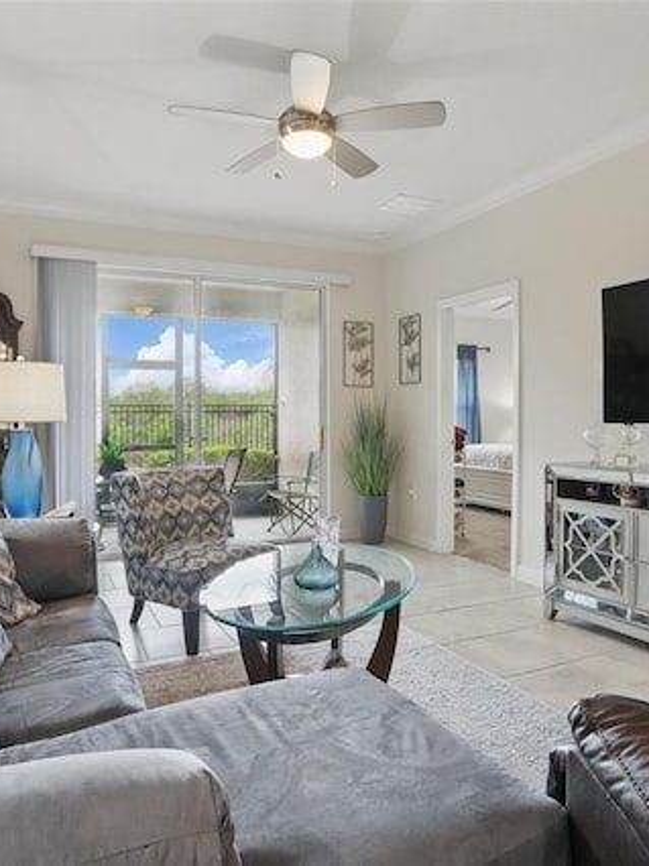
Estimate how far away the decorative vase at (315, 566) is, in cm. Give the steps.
Edge pixels: (315, 541), (315, 591)
Physical size ≈ 19.5 cm
Size in pixels = 591 − 541 = 50 px
Focal length ≈ 620 px
Depth = focal length × physical size ÷ size in pixels = 620 × 19.5 ÷ 50 = 241.8 cm
